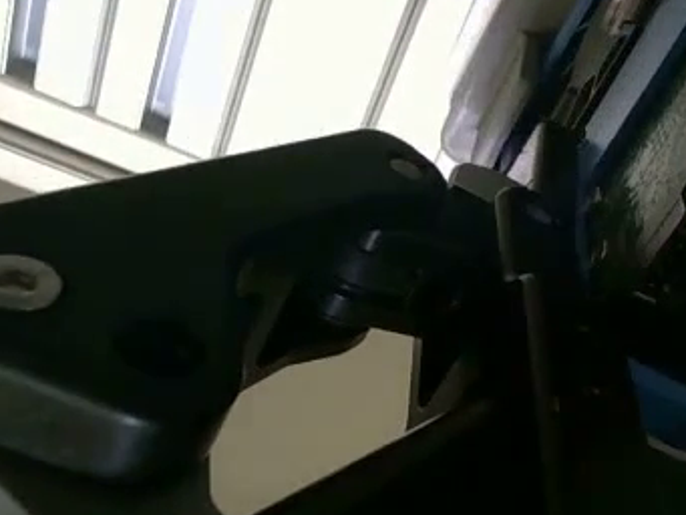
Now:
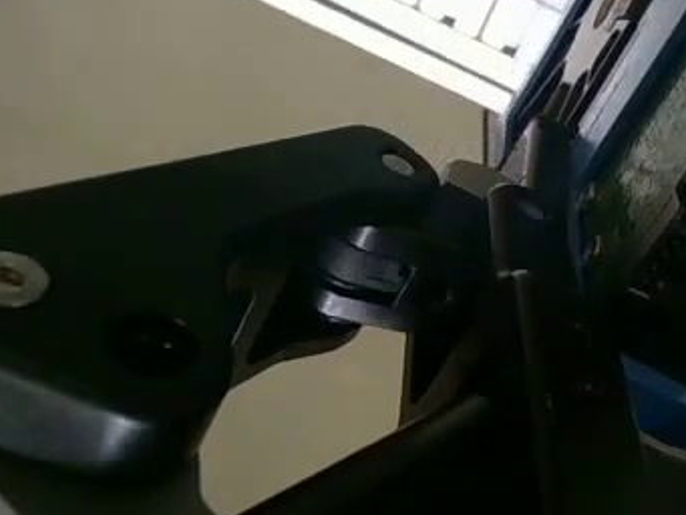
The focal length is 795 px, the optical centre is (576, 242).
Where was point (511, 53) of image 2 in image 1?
hidden
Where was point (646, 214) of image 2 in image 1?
moved
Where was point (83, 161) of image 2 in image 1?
hidden
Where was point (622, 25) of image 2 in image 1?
moved
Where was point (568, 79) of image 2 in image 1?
moved
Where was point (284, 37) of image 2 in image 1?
hidden
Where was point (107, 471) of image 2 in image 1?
on the gripper
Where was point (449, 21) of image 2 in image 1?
hidden
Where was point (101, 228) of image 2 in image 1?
on the gripper
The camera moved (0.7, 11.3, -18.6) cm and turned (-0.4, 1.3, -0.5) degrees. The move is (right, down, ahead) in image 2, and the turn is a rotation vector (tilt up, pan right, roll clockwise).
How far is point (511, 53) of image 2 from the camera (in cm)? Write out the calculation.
Match in image 1: hidden, so can't triangulate
Depth ~ 46.0 cm
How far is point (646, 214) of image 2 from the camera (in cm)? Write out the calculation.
Match in image 1: it moved, so can't triangulate
Depth ~ 11.3 cm
